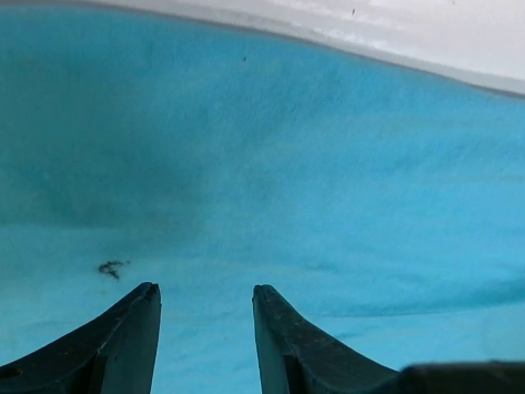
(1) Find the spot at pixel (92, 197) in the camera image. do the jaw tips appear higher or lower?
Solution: lower
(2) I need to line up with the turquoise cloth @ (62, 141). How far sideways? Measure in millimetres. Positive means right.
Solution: -44
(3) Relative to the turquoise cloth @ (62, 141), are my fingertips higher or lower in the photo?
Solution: lower
